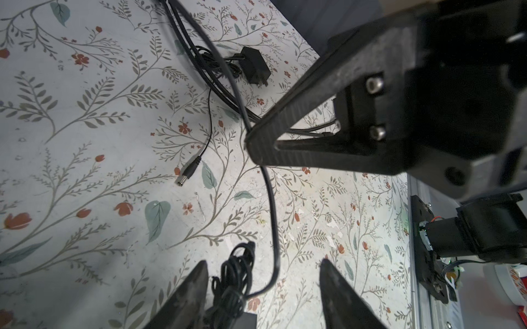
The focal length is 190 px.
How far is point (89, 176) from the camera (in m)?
0.15
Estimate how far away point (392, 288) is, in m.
0.28
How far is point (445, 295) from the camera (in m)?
0.32
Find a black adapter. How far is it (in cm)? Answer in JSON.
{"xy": [255, 69], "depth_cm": 29.2}
